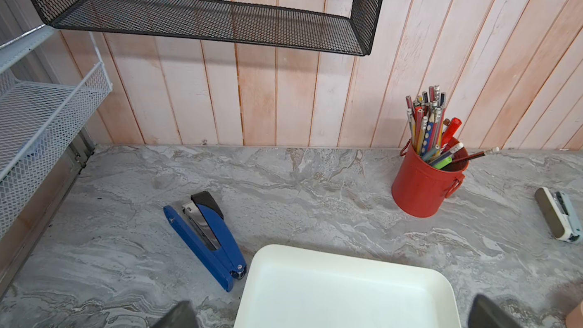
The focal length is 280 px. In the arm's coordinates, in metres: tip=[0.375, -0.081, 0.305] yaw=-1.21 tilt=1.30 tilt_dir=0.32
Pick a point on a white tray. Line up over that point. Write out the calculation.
White tray: pixel (343, 323)
Where the gripper would land: below the picture
Error right in the picture ≈ 0.051 m
Error up in the picture ≈ 0.085 m
Picture right, in the arm's axes = (cos(yaw), sin(yaw)) = (cos(-1.21), sin(-1.21)) = (0.353, -0.936)
Picture up, in the arm's axes = (-sin(yaw), cos(yaw)) = (0.936, 0.353)
Move = error right × picture right + error up × picture up = 0.051 × (0.353, -0.936) + 0.085 × (0.936, 0.353) = (0.098, -0.018) m
Goal = tip + move = (0.375, -0.081) + (0.098, -0.018) = (0.473, -0.099) m
Length of the move = √(0.098² + (-0.018)²) = 0.100 m
Lined up already (within 0.02 m)? 0.100 ≥ 0.02, so no
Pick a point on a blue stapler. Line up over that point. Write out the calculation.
Blue stapler: pixel (205, 234)
Where the gripper would land: below the picture
Error right in the picture ≈ -0.143 m
Error up in the picture ≈ 0.177 m
Picture right, in the arm's axes = (cos(yaw), sin(yaw)) = (cos(-1.21), sin(-1.21)) = (0.353, -0.936)
Picture up, in the arm's axes = (-sin(yaw), cos(yaw)) = (0.936, 0.353)
Move = error right × picture right + error up × picture up = -0.143 × (0.353, -0.936) + 0.177 × (0.936, 0.353) = (0.115, 0.196) m
Goal = tip + move = (0.375, -0.081) + (0.115, 0.196) = (0.490, 0.115) m
Length of the move = √(0.115² + 0.196²) = 0.227 m
Lined up already (within 0.02 m)? 0.227 ≥ 0.02, so no
